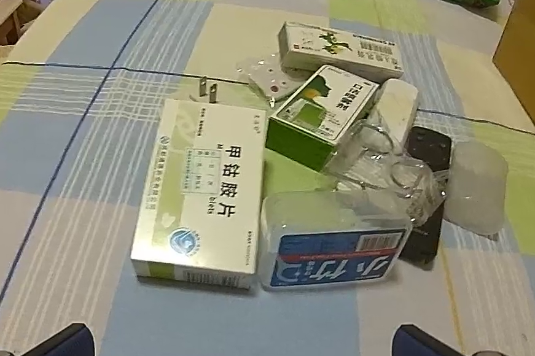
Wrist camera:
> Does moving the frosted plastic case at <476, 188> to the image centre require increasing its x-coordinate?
no
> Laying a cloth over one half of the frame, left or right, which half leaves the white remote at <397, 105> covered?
right
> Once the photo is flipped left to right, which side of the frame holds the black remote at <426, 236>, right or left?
left
